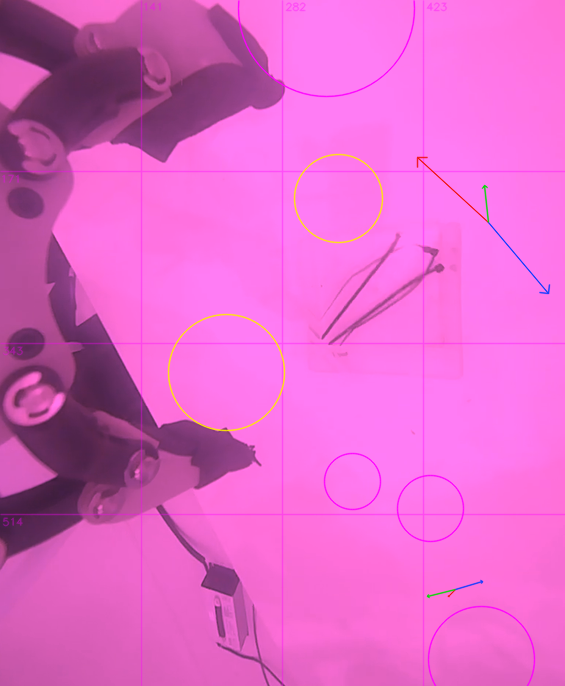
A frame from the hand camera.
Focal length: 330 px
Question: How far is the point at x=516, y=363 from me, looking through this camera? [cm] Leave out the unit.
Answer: 23.6

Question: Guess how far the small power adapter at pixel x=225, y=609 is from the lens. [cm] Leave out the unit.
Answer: 140.3

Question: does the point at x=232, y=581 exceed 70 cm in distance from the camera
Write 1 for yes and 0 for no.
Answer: 1

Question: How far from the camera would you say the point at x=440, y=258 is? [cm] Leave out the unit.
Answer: 22.3

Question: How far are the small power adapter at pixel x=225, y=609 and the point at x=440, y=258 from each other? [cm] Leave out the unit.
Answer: 158.6

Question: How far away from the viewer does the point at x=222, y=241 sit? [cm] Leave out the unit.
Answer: 26.0

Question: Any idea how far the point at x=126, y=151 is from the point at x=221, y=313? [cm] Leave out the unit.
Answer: 16.6

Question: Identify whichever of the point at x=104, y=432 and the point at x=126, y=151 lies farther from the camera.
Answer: point at x=126, y=151

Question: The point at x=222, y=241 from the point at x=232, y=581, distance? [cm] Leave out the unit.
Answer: 146.9

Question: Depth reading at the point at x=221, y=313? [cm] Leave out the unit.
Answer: 28.5

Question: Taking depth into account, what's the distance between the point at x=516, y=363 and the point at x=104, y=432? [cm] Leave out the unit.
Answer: 25.1

